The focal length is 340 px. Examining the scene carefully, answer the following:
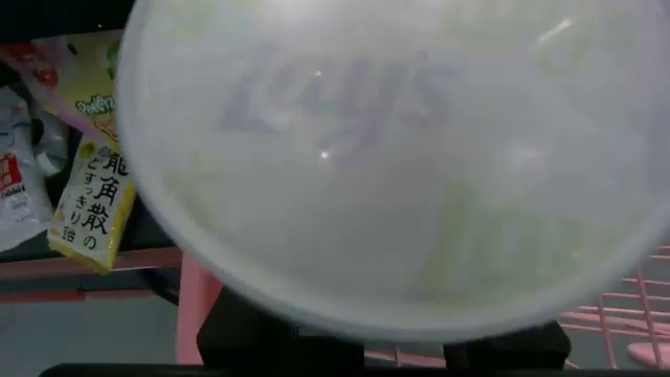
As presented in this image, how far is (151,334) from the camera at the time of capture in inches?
37.55

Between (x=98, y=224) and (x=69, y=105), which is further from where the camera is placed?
(x=98, y=224)

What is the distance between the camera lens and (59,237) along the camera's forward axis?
434 mm

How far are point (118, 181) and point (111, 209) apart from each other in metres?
0.036

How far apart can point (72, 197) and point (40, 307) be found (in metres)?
0.954

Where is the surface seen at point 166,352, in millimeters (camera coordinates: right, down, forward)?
(-462, 454, 940)

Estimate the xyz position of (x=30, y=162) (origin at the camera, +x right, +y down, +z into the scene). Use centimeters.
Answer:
(-41.2, -3.5, 46.2)

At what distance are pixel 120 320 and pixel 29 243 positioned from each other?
63.4 centimetres

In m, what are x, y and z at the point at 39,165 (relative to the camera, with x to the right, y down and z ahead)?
(-0.406, -0.031, 0.468)

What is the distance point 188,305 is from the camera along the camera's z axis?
0.145m

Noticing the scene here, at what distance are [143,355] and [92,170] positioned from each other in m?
0.752

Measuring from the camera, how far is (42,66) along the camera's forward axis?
266 millimetres

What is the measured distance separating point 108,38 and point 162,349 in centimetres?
95.0

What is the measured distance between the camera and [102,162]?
43.5 cm

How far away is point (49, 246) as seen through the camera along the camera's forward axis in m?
0.460

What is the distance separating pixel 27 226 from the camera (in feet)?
1.521

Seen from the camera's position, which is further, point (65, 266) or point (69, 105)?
point (65, 266)

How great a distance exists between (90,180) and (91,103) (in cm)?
20.9

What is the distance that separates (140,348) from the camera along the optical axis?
3.143 feet

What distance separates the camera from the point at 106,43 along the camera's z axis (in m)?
0.229
